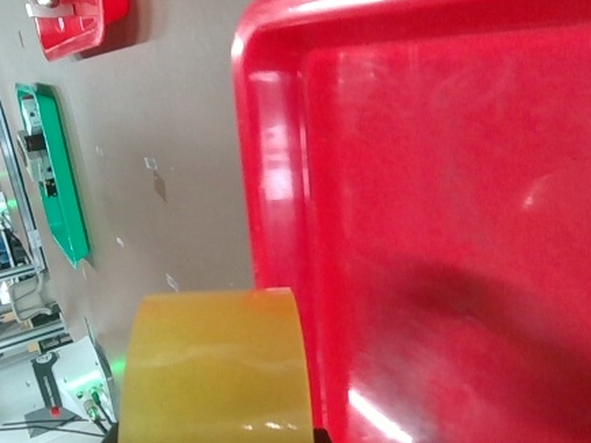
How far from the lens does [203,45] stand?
36.3cm

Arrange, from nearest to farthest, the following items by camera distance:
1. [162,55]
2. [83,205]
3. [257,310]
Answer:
[257,310] → [162,55] → [83,205]

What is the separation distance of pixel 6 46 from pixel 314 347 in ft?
4.087

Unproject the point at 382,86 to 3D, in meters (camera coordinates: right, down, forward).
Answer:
(0.036, -0.056, 0.228)

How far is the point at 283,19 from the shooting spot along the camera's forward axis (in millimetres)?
231

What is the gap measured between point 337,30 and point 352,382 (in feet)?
0.625

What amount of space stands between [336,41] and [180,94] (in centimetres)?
21.1

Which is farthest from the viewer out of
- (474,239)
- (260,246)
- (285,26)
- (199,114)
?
(199,114)

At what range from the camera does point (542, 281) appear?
0.606ft

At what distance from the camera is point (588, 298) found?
17.2cm

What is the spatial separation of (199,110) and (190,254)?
0.150m

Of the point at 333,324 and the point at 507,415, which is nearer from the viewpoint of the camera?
the point at 507,415

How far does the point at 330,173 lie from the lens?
27.3 cm

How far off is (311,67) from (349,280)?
0.361ft

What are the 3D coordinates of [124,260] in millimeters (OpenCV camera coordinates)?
(-247, 56, 740)

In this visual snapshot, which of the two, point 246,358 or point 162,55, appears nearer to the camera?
point 246,358

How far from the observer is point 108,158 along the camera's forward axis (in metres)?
0.664

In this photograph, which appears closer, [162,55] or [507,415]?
[507,415]

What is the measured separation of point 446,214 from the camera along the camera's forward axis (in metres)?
0.214

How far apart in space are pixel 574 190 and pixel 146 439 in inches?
5.77

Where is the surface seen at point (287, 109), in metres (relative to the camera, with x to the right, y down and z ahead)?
(-0.005, -0.057, 0.274)

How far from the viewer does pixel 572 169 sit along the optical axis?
0.551 feet

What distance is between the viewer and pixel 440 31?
0.194 m
